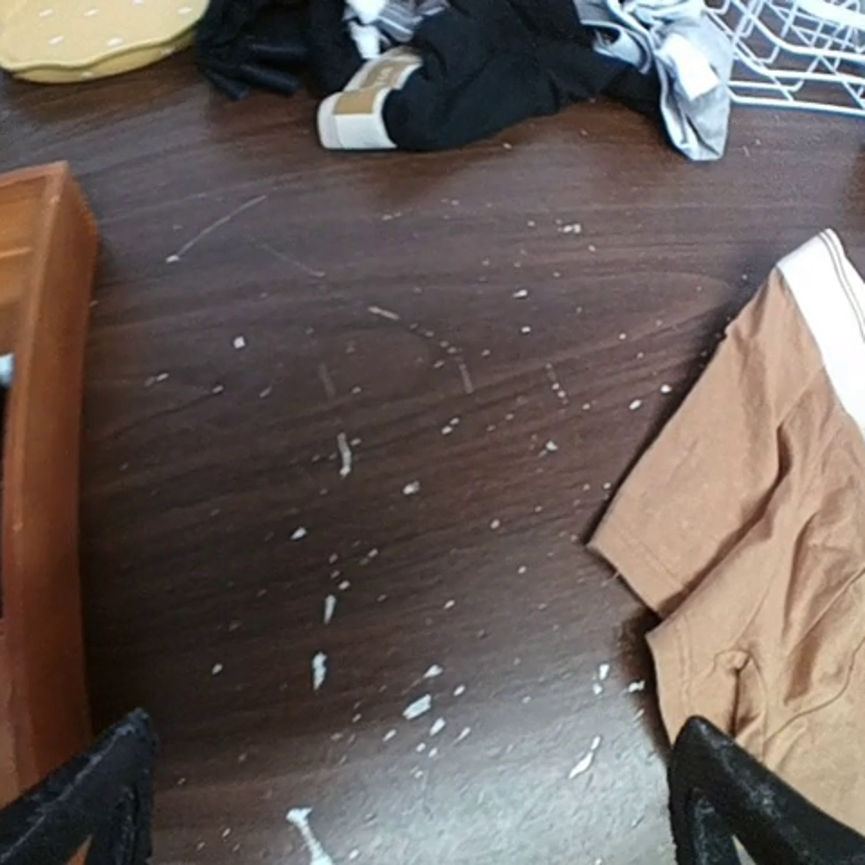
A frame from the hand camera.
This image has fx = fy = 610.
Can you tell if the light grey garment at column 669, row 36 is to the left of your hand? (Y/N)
N
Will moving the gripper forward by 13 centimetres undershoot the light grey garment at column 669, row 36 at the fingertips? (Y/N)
Y
